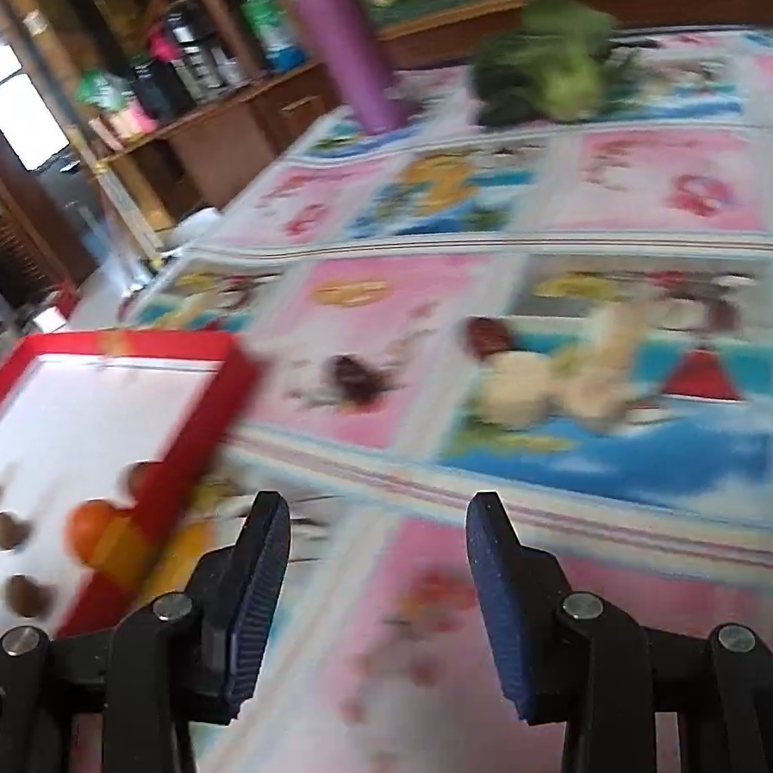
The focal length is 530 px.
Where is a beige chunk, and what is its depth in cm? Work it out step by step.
Position in the image: (514, 393)
Edges: (480, 384), (550, 395)
Size in the image = √((550 − 480)² + (395 − 384)²) = 71 px
Real size ≈ 2.8 cm
Depth = focal length × real size / size in the image = 530 × 2.8 / 71 = 20.9 cm
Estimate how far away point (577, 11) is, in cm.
31.8
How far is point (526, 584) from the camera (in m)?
0.084
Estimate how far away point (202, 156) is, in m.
1.584
